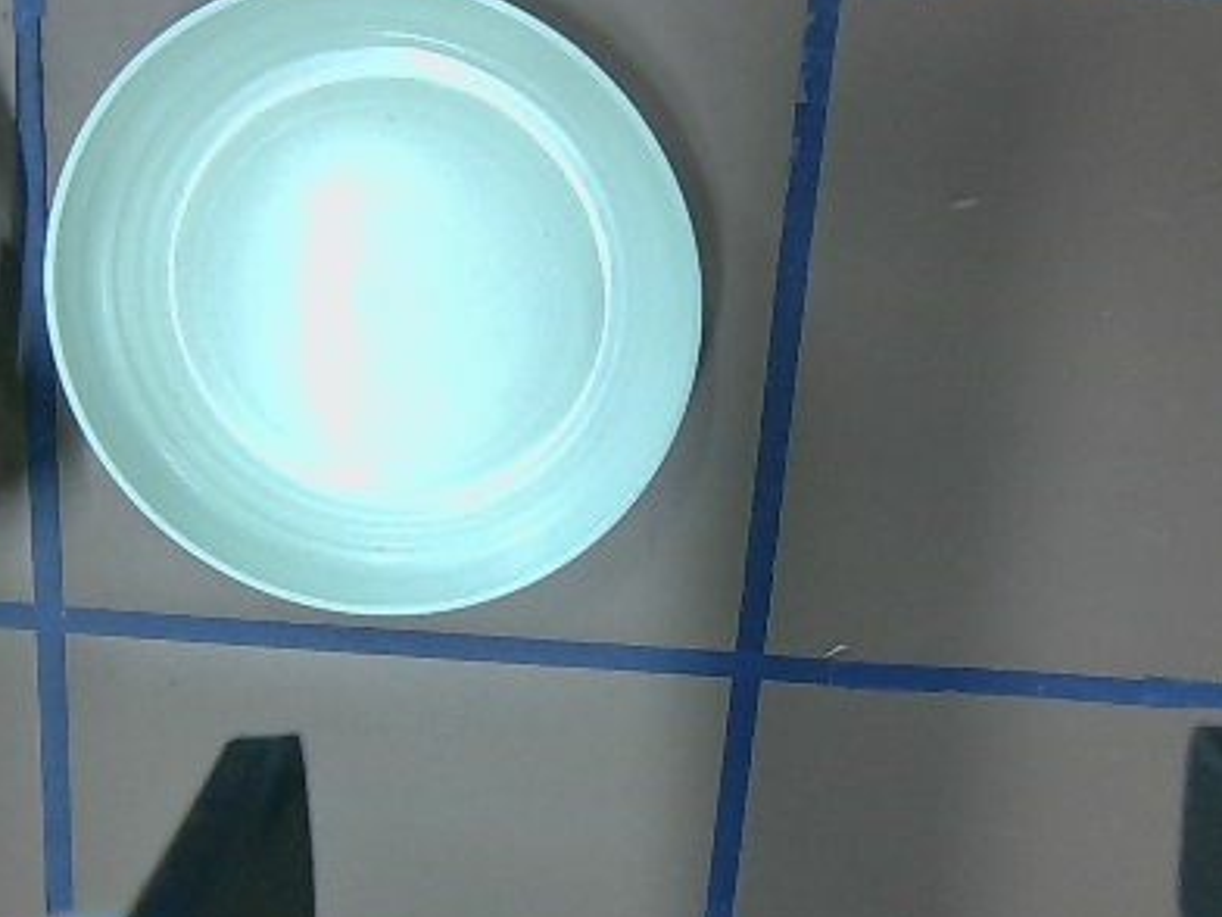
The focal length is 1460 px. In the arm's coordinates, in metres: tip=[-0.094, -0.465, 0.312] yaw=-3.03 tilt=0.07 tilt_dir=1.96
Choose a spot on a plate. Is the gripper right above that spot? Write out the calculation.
Plate: pixel (375, 294)
Going straight down, the gripper lands at: (680, 276)
Error right in the image ≈ -0.095 m
Error up in the image ≈ -0.005 m
Image right, in the arm's axes = (cos(yaw), sin(yaw)) = (cos(-3.03), sin(-3.03)) = (-0.994, -0.111)
Image up, in the arm's axes = (-sin(yaw), cos(yaw)) = (0.111, -0.994)
Move = error right × image right + error up × image up = -0.095 × (-0.994, -0.111) + (-0.005) × (0.111, -0.994) = (0.094, 0.016) m
Target = tip + move = (-0.094, -0.465) + (0.094, 0.016) = (0.000, -0.449) m
Length of the move = √(0.094² + 0.016²) = 0.095 m
Lined up (within 0.02 m)? 0.095 ≥ 0.02, so no
